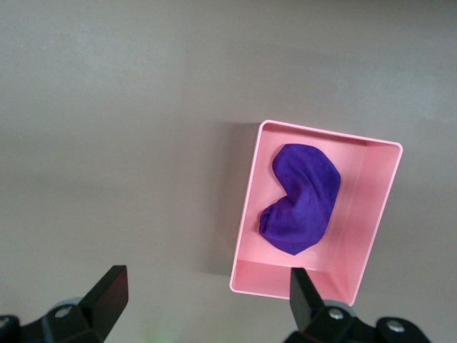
- my fingertips and the purple cloth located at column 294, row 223, less than 20 centimeters apart? True or false?
- False
